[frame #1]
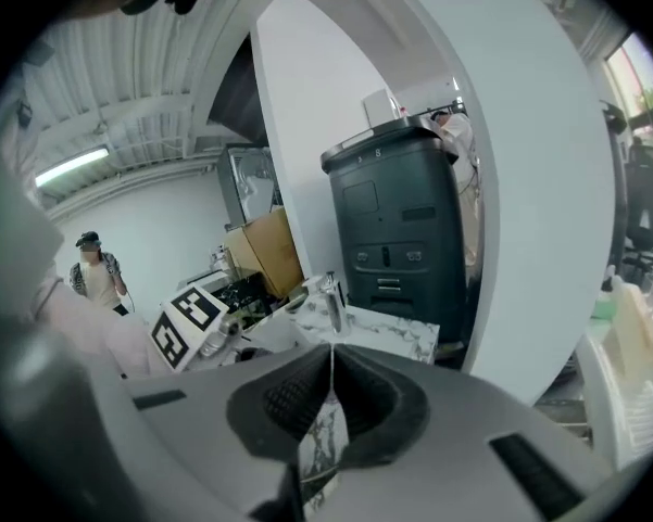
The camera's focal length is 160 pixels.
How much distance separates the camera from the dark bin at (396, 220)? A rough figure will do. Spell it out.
Fifty-eight centimetres.
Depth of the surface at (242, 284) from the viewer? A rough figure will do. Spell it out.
Eighty-two centimetres.
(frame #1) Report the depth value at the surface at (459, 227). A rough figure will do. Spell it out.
Fifty-one centimetres.
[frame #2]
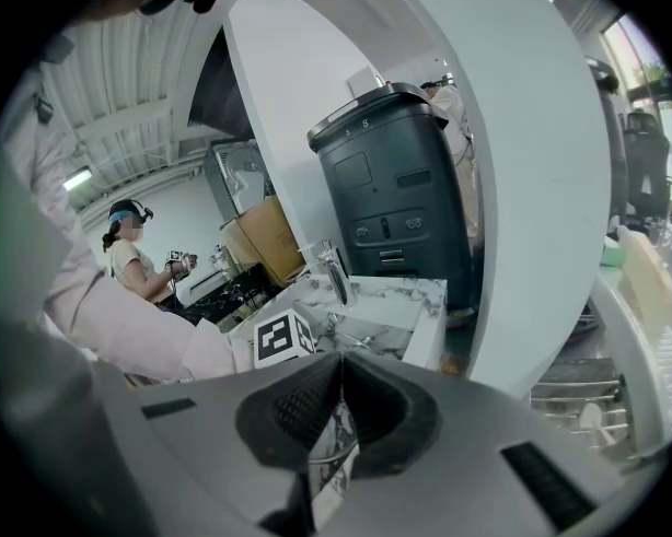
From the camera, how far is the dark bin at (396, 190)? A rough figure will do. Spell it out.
Fifty-five centimetres.
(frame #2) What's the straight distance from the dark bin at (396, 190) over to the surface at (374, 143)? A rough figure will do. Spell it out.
Nineteen centimetres.
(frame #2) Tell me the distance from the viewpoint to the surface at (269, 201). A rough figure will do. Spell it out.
Eighty-two centimetres.
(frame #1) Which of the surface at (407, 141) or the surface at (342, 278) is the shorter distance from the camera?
The surface at (407, 141).
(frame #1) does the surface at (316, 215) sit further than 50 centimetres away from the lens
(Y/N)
Y.
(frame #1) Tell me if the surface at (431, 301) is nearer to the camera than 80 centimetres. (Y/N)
Y.
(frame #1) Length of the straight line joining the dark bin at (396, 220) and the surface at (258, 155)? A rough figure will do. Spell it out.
One hundred sixty-one centimetres.
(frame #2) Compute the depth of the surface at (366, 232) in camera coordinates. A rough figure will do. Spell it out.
Seventy-one centimetres.
